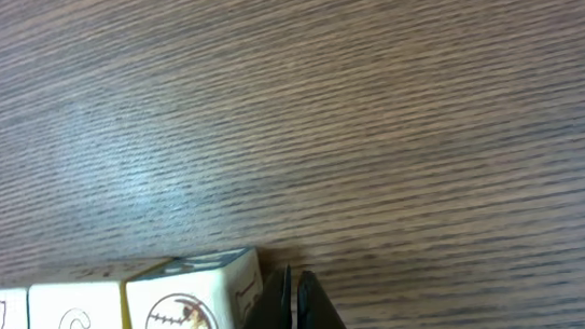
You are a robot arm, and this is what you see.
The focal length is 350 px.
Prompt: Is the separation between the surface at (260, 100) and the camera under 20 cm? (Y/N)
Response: Y.

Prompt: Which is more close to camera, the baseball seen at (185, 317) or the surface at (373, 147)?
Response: baseball seen at (185, 317)

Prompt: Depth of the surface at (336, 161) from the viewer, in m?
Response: 0.115

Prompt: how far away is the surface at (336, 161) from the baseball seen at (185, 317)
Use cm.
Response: 6.3

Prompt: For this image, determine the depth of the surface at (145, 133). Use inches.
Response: 5.1

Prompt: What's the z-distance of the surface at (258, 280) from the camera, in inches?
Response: 4.4

